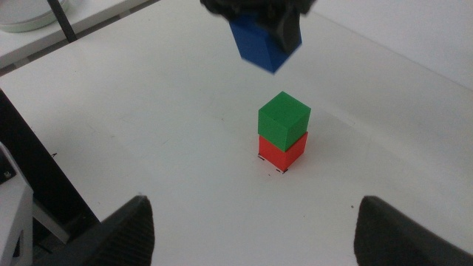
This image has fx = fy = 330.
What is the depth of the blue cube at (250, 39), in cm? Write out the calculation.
Real size ≈ 6.4 cm
Edge pixels: (233, 20), (277, 69)
Size in pixels = √((277 - 233)² + (69 - 20)²) = 66 px
Depth = focal length · real size / size in pixels = 330 · 6.4 / 66 = 32.0 cm
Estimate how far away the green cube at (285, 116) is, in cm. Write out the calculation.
Real size ≈ 6.8 cm
Edge pixels: (268, 141), (297, 99)
Size in pixels = √((297 - 268)² + (141 - 99)²) = 51 px
Depth = focal length · real size / size in pixels = 330 · 6.8 / 51 = 44.0 cm
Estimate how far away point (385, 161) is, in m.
0.505
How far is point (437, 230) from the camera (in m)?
0.436
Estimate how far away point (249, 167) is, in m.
0.499
